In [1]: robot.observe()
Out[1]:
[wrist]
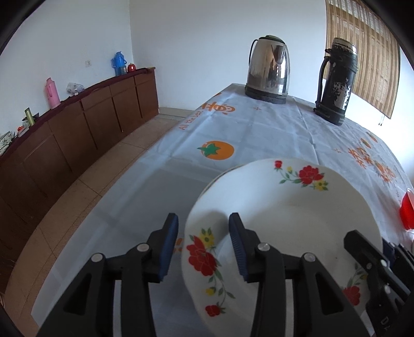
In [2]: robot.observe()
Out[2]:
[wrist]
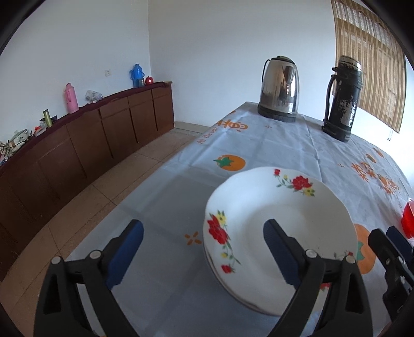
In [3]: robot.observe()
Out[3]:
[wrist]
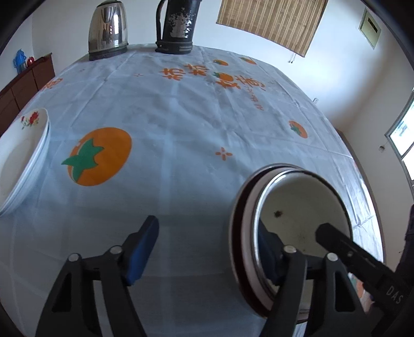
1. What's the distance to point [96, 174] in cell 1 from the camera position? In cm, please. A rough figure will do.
140
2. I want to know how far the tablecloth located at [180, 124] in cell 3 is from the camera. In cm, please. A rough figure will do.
21
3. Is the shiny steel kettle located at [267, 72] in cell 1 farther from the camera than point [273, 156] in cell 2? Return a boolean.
true
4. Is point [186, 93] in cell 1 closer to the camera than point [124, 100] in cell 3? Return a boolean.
false
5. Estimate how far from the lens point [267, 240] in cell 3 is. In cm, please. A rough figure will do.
8
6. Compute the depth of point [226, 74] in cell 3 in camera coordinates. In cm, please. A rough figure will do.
36
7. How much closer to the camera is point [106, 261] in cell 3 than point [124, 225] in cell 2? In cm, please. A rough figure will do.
12
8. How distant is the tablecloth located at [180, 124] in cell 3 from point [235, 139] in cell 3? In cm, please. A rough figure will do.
8
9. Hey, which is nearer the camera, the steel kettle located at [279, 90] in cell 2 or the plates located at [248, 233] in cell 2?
plates
